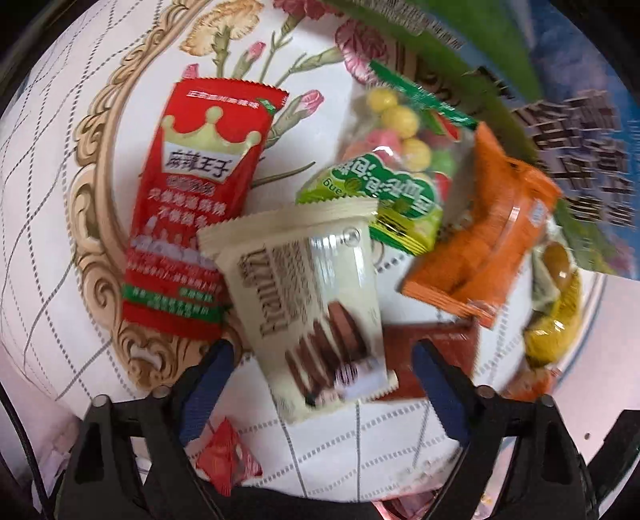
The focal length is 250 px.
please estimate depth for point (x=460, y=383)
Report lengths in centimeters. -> ~7 cm
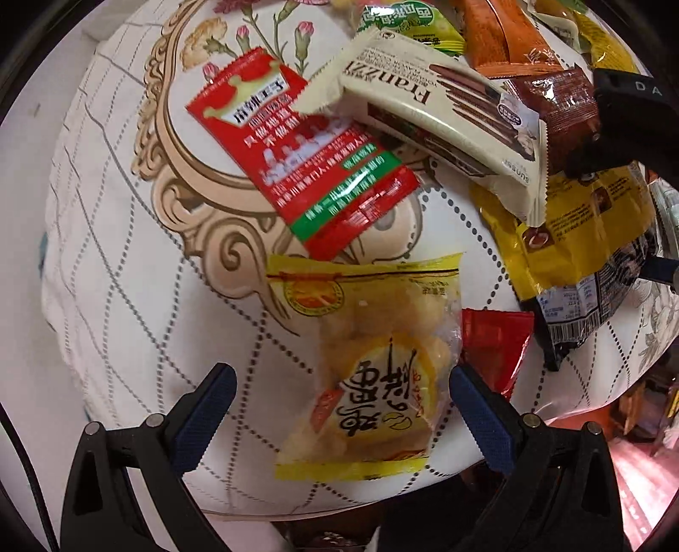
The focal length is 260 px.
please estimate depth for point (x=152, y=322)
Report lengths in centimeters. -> ~13 cm
